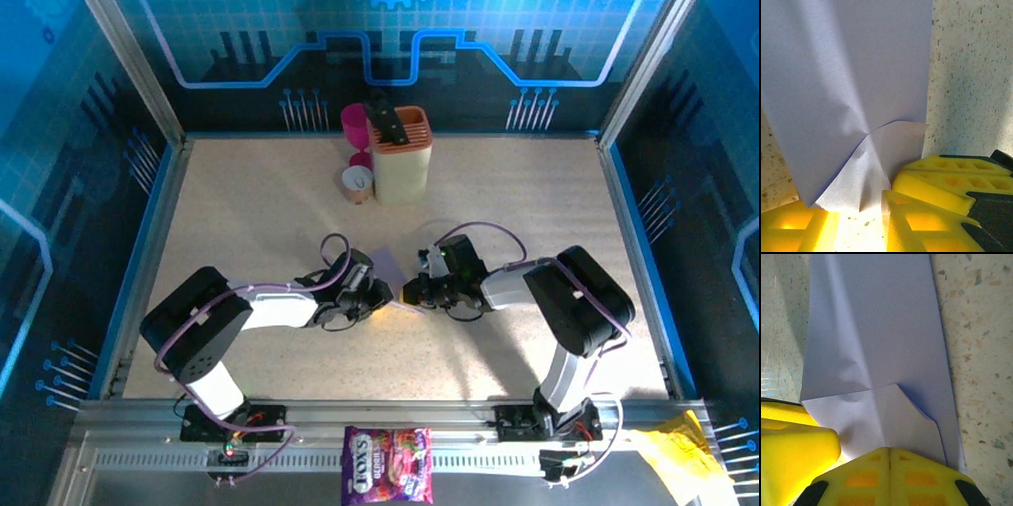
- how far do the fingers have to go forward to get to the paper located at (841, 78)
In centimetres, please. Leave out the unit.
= 1.3
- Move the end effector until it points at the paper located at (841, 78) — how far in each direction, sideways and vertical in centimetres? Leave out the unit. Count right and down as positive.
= [-0.8, -5.2]
